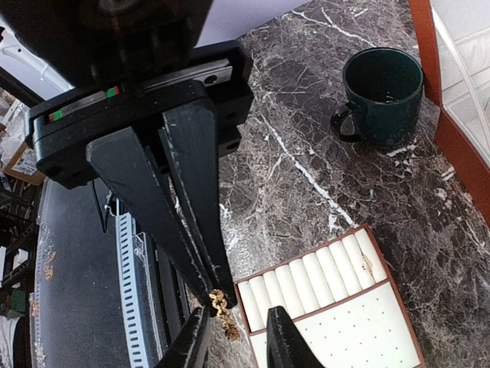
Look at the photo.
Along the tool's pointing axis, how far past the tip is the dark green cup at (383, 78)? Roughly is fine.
Approximately 23 cm.
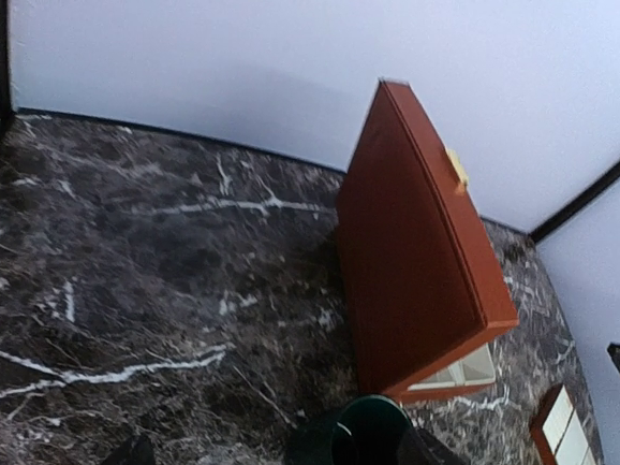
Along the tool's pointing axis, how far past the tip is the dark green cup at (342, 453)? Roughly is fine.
Approximately 15 cm.
